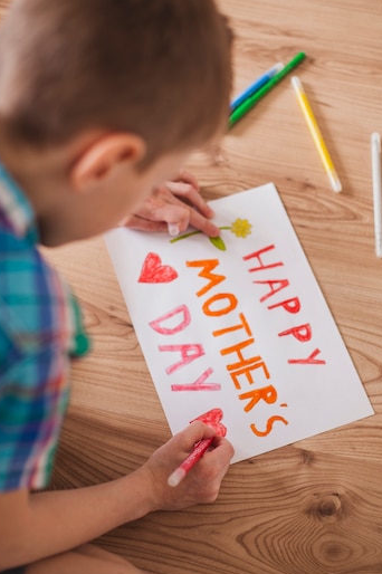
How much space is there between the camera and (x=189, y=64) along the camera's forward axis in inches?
16.7

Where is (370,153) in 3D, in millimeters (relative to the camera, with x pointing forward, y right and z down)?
(852, 234, -174)

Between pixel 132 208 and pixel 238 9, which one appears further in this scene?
pixel 238 9

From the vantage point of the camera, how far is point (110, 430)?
2.38 ft

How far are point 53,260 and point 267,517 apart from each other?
1.25ft

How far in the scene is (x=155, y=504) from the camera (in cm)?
68

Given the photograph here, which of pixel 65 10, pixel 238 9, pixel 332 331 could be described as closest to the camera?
pixel 65 10

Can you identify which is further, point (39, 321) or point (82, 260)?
point (82, 260)

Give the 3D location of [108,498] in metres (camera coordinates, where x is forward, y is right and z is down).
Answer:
(0.66, -0.08, 0.21)

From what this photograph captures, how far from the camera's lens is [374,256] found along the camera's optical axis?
806 mm

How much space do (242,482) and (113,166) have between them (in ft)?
1.36

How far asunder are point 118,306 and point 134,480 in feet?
0.66

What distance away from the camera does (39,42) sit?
1.32 feet

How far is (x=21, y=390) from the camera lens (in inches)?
17.1

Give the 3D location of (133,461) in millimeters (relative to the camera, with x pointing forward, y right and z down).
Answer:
(715, -62, 189)

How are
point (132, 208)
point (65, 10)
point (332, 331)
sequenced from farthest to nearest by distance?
point (332, 331) > point (132, 208) > point (65, 10)

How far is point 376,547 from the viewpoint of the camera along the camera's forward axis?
0.70 meters

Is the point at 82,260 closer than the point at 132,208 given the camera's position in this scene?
No

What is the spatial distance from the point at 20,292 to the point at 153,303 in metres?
0.35

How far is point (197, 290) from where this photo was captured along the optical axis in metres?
0.77

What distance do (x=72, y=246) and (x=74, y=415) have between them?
20cm

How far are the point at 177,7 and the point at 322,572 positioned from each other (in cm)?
57

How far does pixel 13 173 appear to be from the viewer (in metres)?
0.44
